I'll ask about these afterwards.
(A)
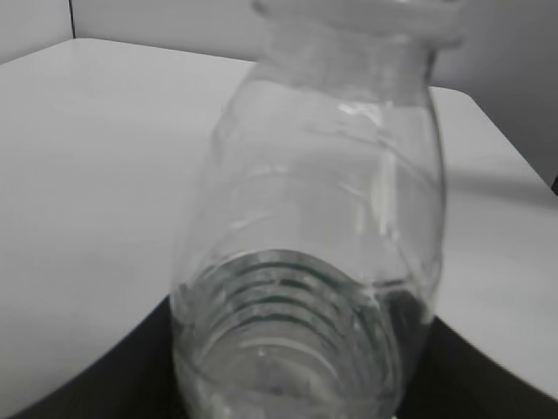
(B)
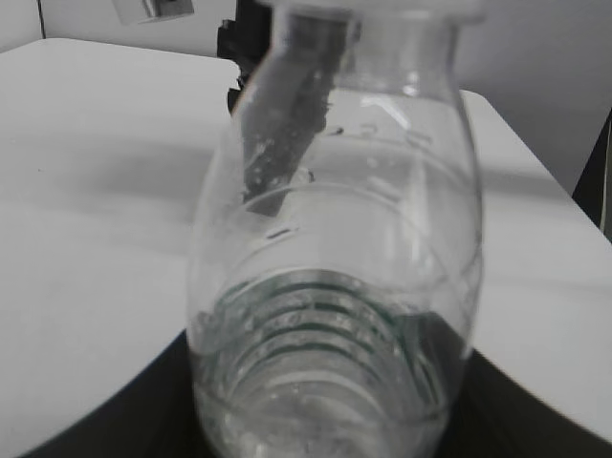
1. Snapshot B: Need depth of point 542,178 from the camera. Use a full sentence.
The distance from the camera to point 542,178 comes out to 432 millimeters.
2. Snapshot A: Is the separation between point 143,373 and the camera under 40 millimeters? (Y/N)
N
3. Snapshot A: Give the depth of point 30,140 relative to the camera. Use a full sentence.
From where the picture was taken, point 30,140 is about 377 millimeters away.
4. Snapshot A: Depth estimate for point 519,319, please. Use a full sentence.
In camera coordinates, point 519,319 has a depth of 247 millimeters.
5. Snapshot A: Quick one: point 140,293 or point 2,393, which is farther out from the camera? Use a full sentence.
Seen from the camera, of point 2,393 and point 140,293 the further one is point 140,293.
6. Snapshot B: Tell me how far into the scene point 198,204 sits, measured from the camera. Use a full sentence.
The scene depth at point 198,204 is 331 millimeters.
